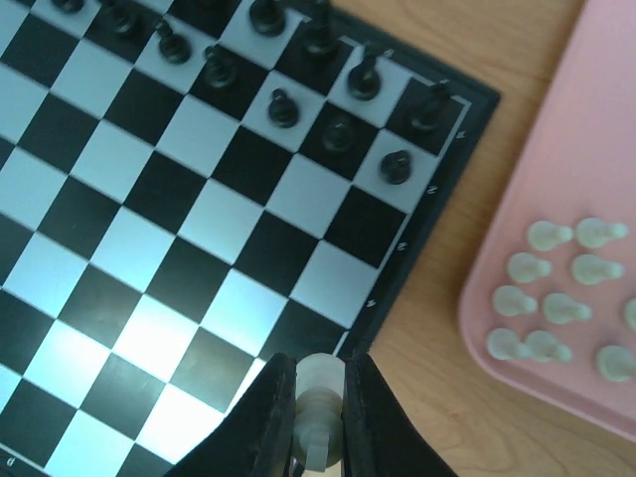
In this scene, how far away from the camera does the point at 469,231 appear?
0.680 ft

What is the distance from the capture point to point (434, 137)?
0.194 meters

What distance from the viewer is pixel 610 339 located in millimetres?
199

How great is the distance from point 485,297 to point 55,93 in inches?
9.59

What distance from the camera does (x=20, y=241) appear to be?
0.191 m

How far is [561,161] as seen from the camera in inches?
8.11

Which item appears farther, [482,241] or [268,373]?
[482,241]

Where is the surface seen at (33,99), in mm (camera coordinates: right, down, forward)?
(-145, -70, 196)

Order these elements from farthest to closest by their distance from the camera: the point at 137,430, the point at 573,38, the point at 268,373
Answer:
the point at 573,38 > the point at 137,430 > the point at 268,373

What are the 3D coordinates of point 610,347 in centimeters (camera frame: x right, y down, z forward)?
(15.0, 5.6, 19.8)

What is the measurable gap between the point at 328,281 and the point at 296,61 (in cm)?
11.2

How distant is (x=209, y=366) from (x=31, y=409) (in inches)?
3.47

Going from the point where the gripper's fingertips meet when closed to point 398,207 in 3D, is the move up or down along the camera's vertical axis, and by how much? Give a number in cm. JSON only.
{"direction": "up", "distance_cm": 4.9}

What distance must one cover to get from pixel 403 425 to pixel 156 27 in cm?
21.7

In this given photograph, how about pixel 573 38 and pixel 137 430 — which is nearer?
pixel 137 430

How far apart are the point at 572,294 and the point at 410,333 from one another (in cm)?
8.7

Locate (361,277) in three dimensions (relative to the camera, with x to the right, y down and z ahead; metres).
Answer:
(0.021, 0.019, 0.190)

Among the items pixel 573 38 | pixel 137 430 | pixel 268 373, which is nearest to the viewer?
pixel 268 373

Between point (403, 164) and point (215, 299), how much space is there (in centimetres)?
11.2

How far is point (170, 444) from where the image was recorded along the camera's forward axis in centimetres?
18.4

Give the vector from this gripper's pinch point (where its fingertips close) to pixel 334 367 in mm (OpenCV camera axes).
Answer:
(3, 2, 13)

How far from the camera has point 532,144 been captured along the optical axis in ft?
0.667

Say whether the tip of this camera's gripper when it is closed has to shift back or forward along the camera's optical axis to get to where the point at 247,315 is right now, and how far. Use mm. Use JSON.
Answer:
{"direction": "forward", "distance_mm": 93}

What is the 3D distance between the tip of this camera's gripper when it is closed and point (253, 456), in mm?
46

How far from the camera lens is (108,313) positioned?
0.188 m

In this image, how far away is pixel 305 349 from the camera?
188 mm

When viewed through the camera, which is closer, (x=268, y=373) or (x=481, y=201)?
(x=268, y=373)
